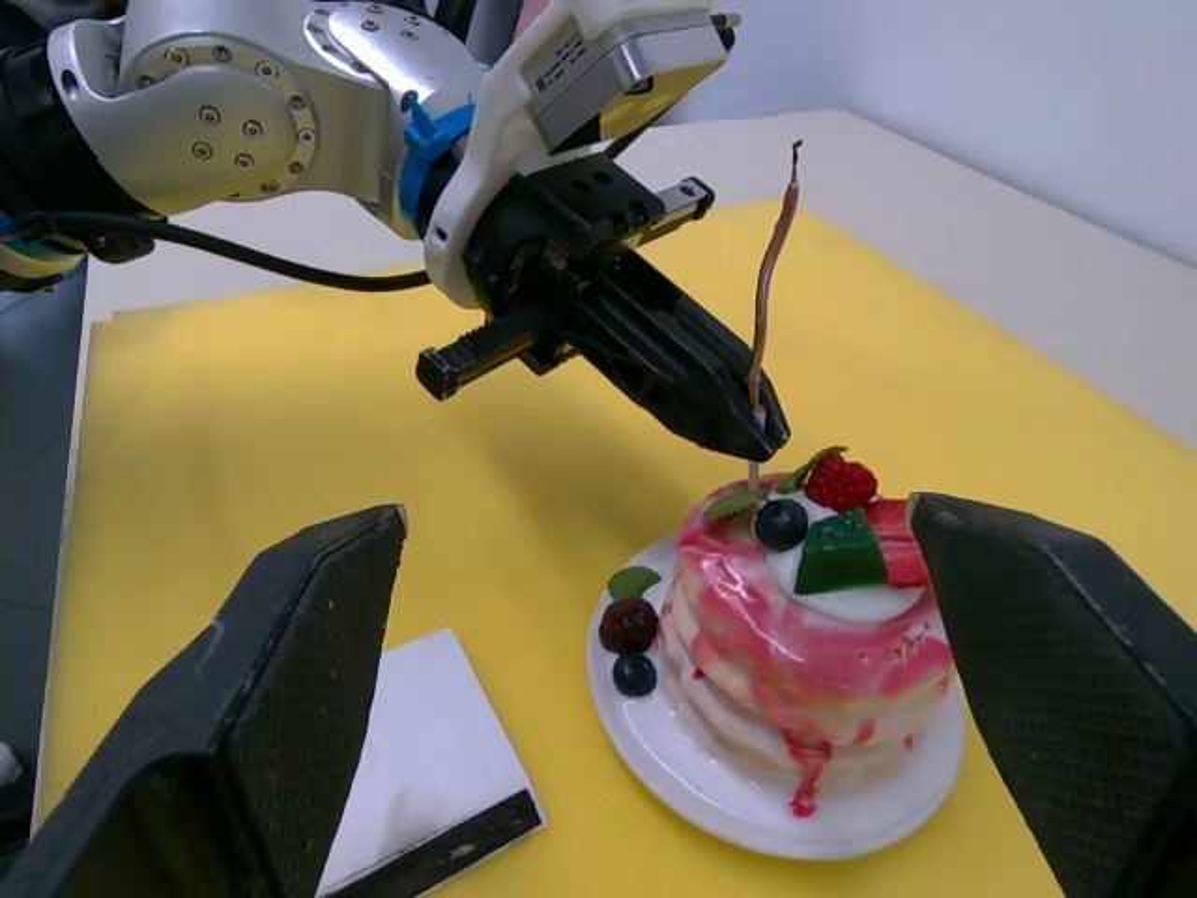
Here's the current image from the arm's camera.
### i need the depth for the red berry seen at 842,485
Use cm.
20.6 cm.

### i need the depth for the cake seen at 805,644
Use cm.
18.8 cm.

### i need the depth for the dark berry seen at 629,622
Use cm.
24.4 cm.

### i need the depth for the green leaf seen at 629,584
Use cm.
26.4 cm.

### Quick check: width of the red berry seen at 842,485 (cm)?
1.8 cm.

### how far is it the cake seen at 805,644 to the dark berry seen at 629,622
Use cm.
7.1 cm.

